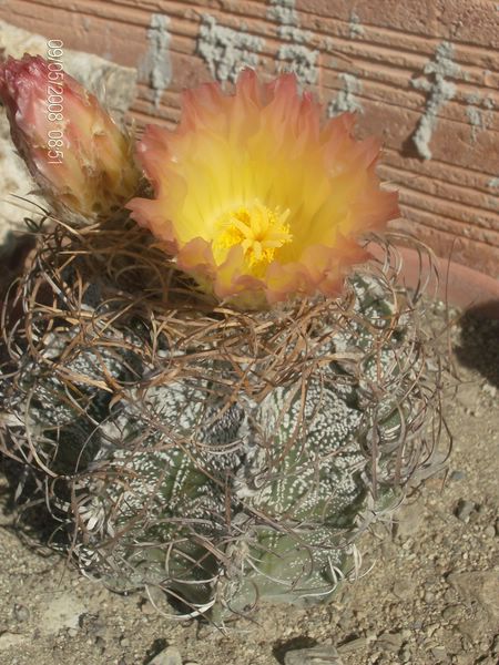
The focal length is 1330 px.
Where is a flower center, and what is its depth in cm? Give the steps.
Position in the image: (252, 233)
Endpoints: (213, 239), (288, 227)
Size in the image = √((288 − 213)² + (239 − 227)²) = 76 px
True size ≈ 2.1 cm
Distance = focal length × true size ÷ size in the image = 1330 × 2.1 ÷ 76 = 36.8 cm
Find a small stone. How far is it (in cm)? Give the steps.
Position in the image: (313, 656)
Endpoints: (284, 657), (338, 655)
Size in the image = √((338 − 284)² + (657 − 655)²) = 54 px
True size ≈ 1.7 cm
Distance = focal length × true size ÷ size in the image = 1330 × 1.7 ÷ 54 = 41.9 cm
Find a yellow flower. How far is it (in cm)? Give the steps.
Position in the image: (261, 192)
Endpoints: (139, 152), (380, 227)
Size in the image = √((380 − 139)² + (227 − 152)²) = 252 px
True size ≈ 6.8 cm
Distance = focal length × true size ÷ size in the image = 1330 × 6.8 ÷ 252 = 35.9 cm
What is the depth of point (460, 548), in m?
0.448
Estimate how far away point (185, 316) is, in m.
0.372
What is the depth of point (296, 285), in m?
0.338
